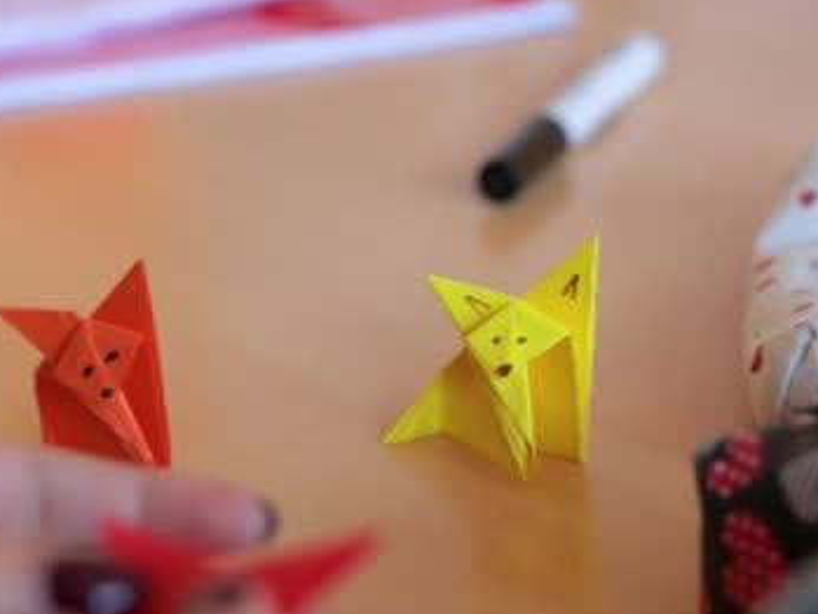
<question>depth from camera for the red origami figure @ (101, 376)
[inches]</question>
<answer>About 21.8 inches from the camera.</answer>
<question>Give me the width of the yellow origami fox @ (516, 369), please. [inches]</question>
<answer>Just about 2.3 inches.</answer>
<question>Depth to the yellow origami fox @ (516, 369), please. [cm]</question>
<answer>Its depth is about 54.7 centimeters.</answer>
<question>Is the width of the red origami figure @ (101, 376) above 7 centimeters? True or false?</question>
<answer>false</answer>
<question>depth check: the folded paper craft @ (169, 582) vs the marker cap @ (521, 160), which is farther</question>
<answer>The more distant is the marker cap.</answer>
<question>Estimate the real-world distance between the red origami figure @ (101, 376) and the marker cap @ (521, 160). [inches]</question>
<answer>I'd say 7.0 inches.</answer>
